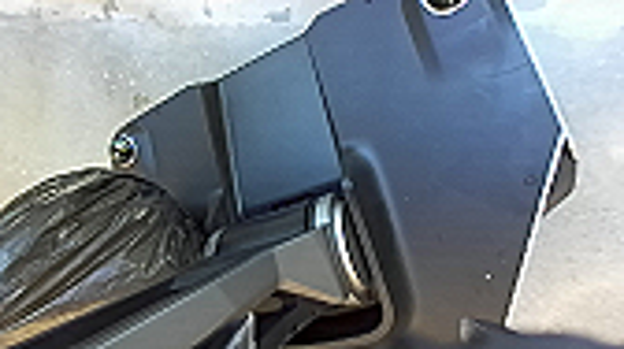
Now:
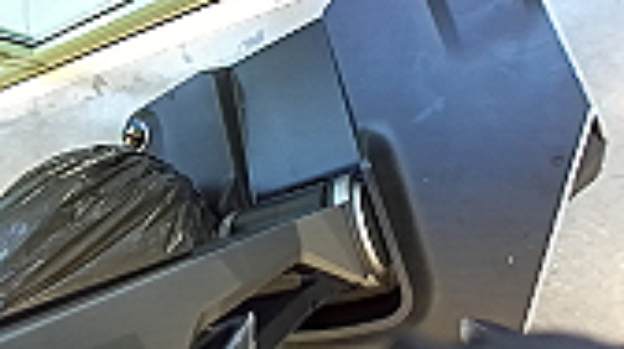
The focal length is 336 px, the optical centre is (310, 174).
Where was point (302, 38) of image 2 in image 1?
[287, 56]
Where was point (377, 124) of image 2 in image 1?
[359, 143]
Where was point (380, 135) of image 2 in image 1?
[362, 155]
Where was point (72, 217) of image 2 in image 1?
[54, 243]
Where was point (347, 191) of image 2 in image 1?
[328, 213]
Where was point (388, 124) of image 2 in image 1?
[369, 143]
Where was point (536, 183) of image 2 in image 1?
[511, 203]
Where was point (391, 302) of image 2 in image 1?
[373, 317]
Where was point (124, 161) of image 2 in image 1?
[107, 186]
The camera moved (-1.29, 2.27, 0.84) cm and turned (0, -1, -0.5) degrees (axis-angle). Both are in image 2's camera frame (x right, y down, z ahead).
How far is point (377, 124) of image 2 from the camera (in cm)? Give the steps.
Match in image 1: (359, 143)
Lens distortion: small
Without the rotation = (359, 143) rotated by (0, 1, 0.5) degrees = (365, 143)
Shift in y = 143 - 124 = 19 px
Pixels from centre = 143 - 174 = -31 px
Depth = (focal length × move down - pixels from centre × move ahead) / shift = (336 × 2.27 - (-31) × 0.84) / 19 = (762.72 - (-26.04)) / 19 = 788.76 / 19 = 41.5 cm
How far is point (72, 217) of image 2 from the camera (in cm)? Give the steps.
Match in image 1: (54, 243)
Lens distortion: small
Without the rotation = (54, 243) rotated by (0, 1, 0.5) degrees = (63, 240)
Shift in y = 240 - 217 = 23 px
Pixels from centre = 240 - 174 = 66 px
Depth = (focal length × move down - pixels from centre × move ahead) / shift = (336 × 2.27 - 66 × 0.84) / 23 = (762.72 - 55.44) / 23 = 707.28 / 23 = 30.8 cm
